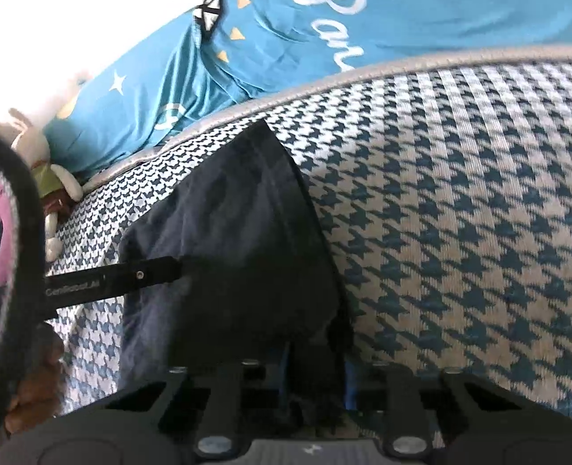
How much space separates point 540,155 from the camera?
181 millimetres

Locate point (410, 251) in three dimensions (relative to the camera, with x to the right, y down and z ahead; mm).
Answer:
(75, 10, 191)

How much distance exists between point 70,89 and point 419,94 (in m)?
0.695

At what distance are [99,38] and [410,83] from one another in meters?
0.559

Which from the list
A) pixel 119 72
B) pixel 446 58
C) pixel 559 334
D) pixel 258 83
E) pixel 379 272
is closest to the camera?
pixel 559 334

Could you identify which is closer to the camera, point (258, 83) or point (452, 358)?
point (452, 358)

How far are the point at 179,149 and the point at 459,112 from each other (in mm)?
359

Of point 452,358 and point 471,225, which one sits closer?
point 452,358

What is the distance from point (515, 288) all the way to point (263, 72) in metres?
0.378

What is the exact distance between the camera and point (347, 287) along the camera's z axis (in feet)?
0.647

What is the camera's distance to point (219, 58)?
1.311ft

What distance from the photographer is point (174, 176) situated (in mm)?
393

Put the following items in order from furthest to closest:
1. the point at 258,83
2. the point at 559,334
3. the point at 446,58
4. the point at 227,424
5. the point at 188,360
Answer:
1. the point at 258,83
2. the point at 446,58
3. the point at 188,360
4. the point at 559,334
5. the point at 227,424

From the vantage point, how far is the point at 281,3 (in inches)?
13.25

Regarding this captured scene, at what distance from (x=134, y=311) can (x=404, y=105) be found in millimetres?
294

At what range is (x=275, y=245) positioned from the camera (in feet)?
0.623

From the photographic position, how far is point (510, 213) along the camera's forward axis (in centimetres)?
17.3

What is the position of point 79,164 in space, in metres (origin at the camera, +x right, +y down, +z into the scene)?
(-0.432, -0.152, 0.589)

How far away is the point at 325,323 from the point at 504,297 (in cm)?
9.9

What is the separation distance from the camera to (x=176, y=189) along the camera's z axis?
0.262 m

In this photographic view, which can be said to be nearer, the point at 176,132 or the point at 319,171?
the point at 319,171

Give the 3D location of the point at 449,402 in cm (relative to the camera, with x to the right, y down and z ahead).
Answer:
(4.0, 4.1, 6.6)

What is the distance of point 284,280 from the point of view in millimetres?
163
